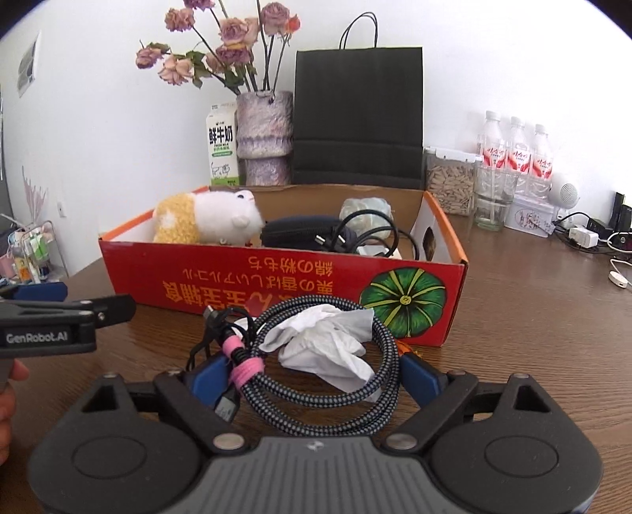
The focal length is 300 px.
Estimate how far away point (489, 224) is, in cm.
45.3
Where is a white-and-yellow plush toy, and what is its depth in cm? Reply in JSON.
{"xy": [209, 216], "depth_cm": 27.8}
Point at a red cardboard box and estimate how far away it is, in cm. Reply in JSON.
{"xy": [411, 295], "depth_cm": 18.8}
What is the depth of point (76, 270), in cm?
123.2
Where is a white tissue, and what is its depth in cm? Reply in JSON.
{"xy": [321, 341], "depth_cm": 13.3}
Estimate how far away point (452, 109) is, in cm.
50.0
